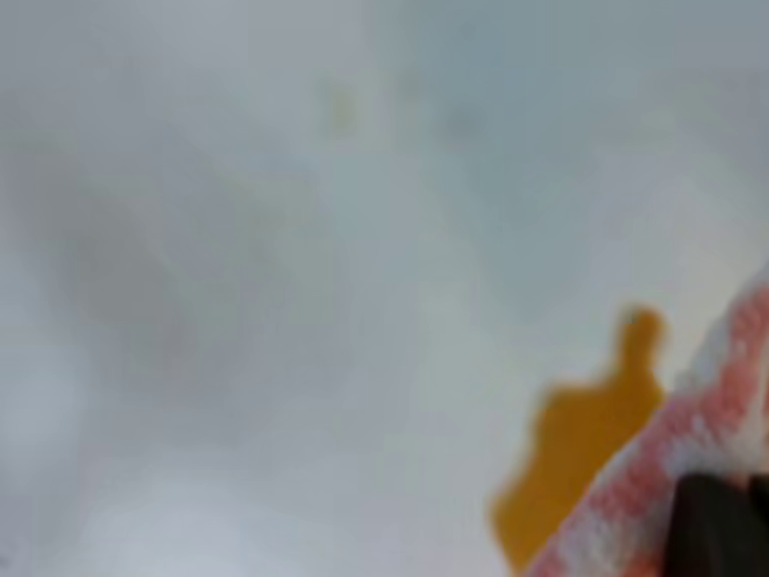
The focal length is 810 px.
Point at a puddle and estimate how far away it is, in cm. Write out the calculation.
Pixel: (579, 449)
Opposite edges: (494, 531), (666, 325)
Apparent span = √((666 - 494)² + (531 - 325)²) = 268 px
Actual span ≈ 9.1 cm
Depth = focal length · actual span / apparent span = 810 · 9.1 / 268 = 27.5 cm
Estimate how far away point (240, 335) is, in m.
0.326
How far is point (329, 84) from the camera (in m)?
0.324
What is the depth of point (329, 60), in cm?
32.5
